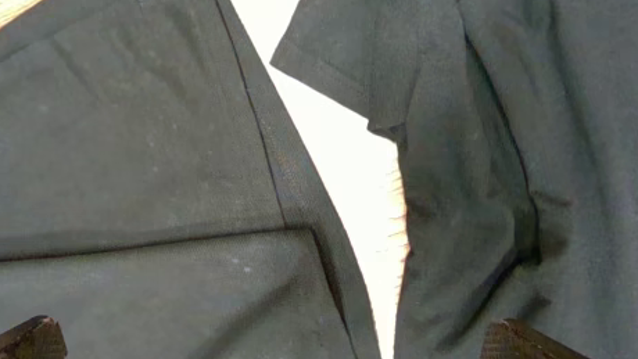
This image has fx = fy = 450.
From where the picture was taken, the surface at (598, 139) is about 240 mm away.
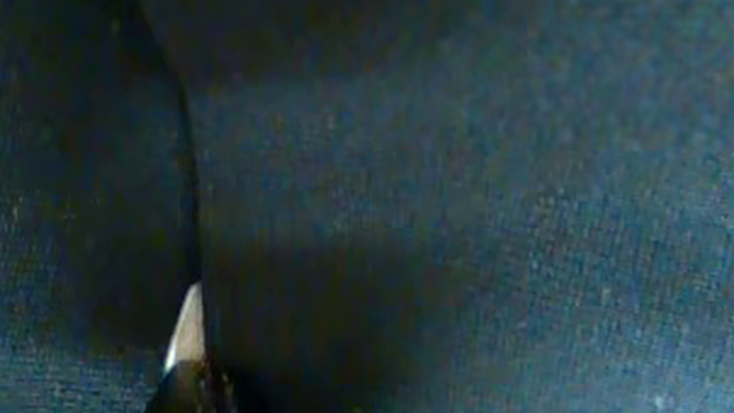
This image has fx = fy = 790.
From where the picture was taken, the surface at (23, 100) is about 79 mm away.
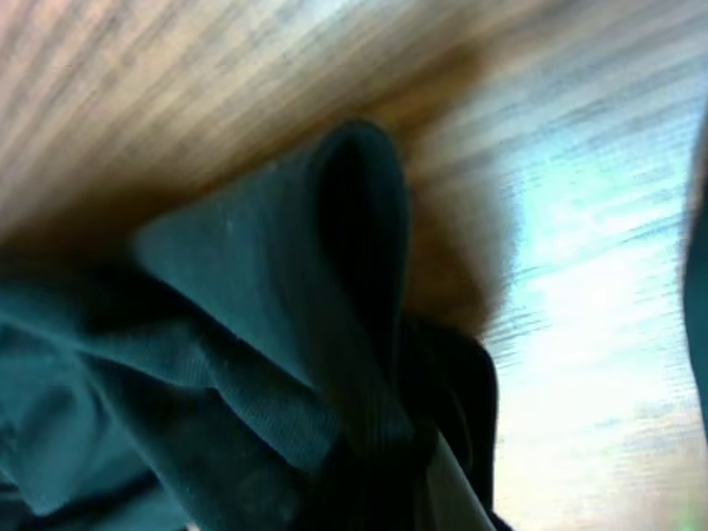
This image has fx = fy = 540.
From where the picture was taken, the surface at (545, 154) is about 140 mm away.
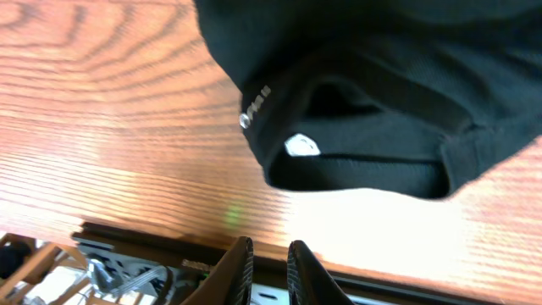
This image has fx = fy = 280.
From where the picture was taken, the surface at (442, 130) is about 112 mm away.
